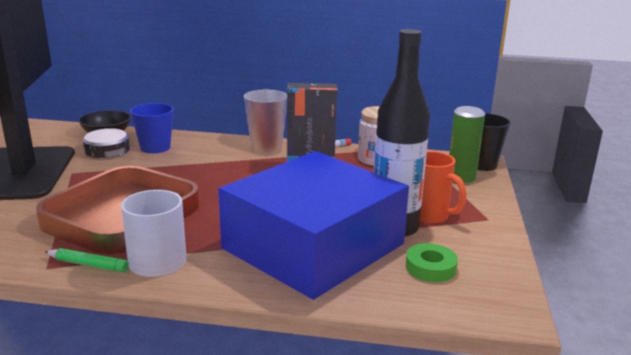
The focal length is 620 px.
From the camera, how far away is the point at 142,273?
82.1cm

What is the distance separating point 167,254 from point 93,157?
1.480 feet

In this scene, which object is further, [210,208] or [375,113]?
[375,113]

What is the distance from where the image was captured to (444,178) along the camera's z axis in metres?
0.944

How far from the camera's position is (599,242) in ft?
7.780

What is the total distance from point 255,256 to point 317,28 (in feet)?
2.849

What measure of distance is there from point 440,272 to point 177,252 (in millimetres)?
353

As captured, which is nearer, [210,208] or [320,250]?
[320,250]

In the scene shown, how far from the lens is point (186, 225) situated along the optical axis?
952mm

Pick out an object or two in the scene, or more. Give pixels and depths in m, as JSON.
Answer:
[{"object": "mug", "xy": [154, 232], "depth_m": 0.795}, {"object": "box", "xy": [310, 119], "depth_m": 1.051}, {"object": "tray", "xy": [105, 208], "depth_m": 0.992}]

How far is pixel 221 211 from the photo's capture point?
862 millimetres

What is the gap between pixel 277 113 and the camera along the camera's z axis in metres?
1.179

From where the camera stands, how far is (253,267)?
0.849 meters

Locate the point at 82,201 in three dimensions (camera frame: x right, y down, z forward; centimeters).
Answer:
(-38.0, 3.9, 101.1)

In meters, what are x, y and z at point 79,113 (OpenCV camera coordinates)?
(-0.671, -0.181, 1.762)

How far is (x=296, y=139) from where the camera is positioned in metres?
1.066

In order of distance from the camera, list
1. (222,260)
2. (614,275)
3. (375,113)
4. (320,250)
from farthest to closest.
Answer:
1. (614,275)
2. (375,113)
3. (222,260)
4. (320,250)

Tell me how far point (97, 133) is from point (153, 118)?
0.417 feet
